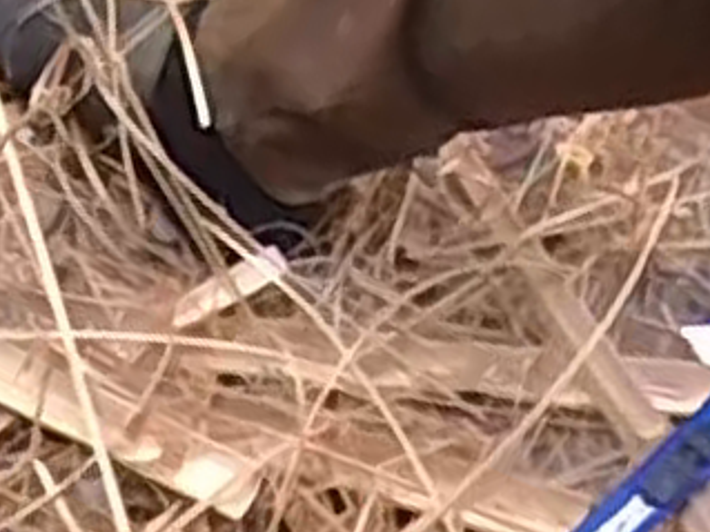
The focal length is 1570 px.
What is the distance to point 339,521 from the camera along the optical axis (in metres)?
0.71

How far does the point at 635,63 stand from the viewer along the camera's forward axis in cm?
59.1

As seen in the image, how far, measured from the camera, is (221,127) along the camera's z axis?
27.81 inches

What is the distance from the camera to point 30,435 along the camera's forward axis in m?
0.71

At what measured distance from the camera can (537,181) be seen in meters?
0.80

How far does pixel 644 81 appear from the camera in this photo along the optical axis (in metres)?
0.60

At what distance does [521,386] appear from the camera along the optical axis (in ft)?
2.40

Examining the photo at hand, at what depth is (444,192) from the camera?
77.2 cm

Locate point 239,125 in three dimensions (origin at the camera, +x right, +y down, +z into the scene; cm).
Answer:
(-5.2, -6.3, 70.1)

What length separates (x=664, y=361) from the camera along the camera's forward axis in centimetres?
74.4

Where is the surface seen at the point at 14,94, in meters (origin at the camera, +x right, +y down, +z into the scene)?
(-0.172, -0.086, 0.777)

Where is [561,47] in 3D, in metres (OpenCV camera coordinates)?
(0.077, -0.082, 0.599)
